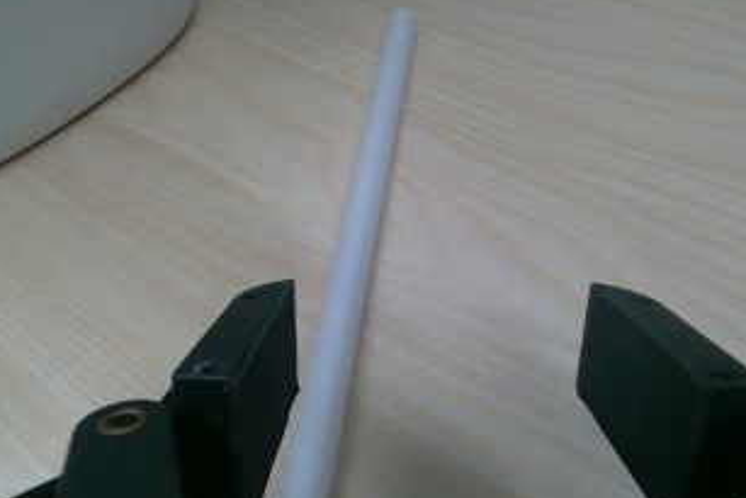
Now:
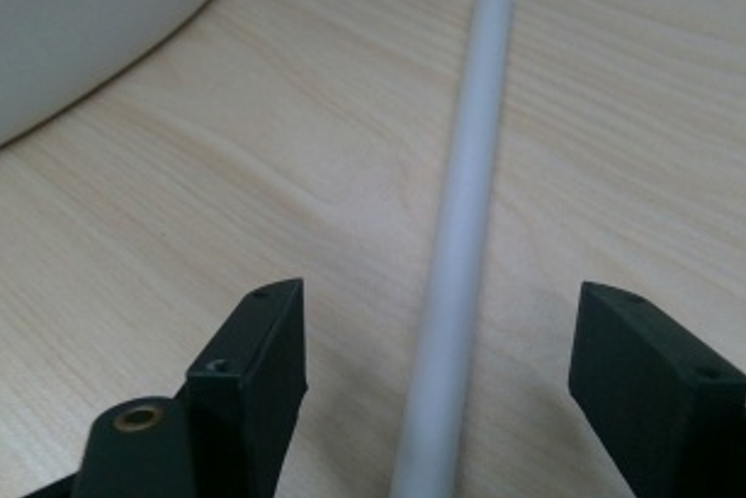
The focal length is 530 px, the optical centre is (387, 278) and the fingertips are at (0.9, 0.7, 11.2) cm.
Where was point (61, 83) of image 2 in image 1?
[58, 107]
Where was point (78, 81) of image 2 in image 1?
[72, 105]
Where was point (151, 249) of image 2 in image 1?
[133, 228]
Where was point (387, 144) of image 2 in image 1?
[315, 142]
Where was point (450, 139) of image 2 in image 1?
[361, 137]
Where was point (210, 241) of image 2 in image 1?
[179, 221]
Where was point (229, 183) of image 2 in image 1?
[193, 177]
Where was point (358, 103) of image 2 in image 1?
[292, 113]
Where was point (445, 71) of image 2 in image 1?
[362, 86]
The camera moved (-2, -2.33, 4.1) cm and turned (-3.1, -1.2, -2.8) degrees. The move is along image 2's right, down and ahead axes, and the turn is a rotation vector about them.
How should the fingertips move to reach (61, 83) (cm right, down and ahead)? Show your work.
In image 1: (58, 107)
Lens distortion: small
Corrected for the turn = (58, 107) rotated by (3.1, 1.2, 2.8) degrees = (76, 61)
Disparity in y = 61 - 83 = -22 px
Pixels from centre = 61 - 278 = -217 px
Depth = (focal length · move down - pixels from centre · move ahead) / disparity = (530 · (-2.33) - (-217) · 4.1) / (-22) = (-1234.9 - (-889.7)) / (-22) = -345.2 / (-22) = 15.7 cm
Right of the camera = (x - centre x) · depth / focal length = (61 - 387) · 15.7 / 530 = -9.7 cm
Down from the camera = (y - centre y) · depth / focal length = (83 - 278) · 15.7 / 530 = -5.8 cm
From the fingertips = (right, down, depth) - fingertips = (-9.7, -5.8, 15.7) - (0.9, 0.7, 11.2) = (-10.6, -6.5, 4.5) cm
If I closed now, would that point be between the fingertips? no
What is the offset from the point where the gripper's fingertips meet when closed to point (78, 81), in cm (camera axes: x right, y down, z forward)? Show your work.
In image 1: (72, 105)
Lens distortion: small
Corrected for the turn = (72, 105) rotated by (3.1, 1.2, 2.8) degrees = (90, 60)
Disparity in y = 60 - 81 = -21 px
Pixels from centre = 60 - 278 = -218 px
Depth = (focal length · move down - pixels from centre · move ahead) / disparity = (530 · (-2.33) - (-218) · 4.1) / (-21) = (-1234.9 - (-893.8)) / (-21) = -341.1 / (-21) = 16.2 cm
Right of the camera = (x - centre x) · depth / focal length = (78 - 387) · 16.2 / 530 = -9.4 cm
Down from the camera = (y - centre y) · depth / focal length = (81 - 278) · 16.2 / 530 = -6.0 cm
From the fingertips = (right, down, depth) - fingertips = (-9.4, -6.0, 16.2) - (0.9, 0.7, 11.2) = (-10.3, -6.7, 5.0) cm
If I closed now, would that point be between the fingertips? no
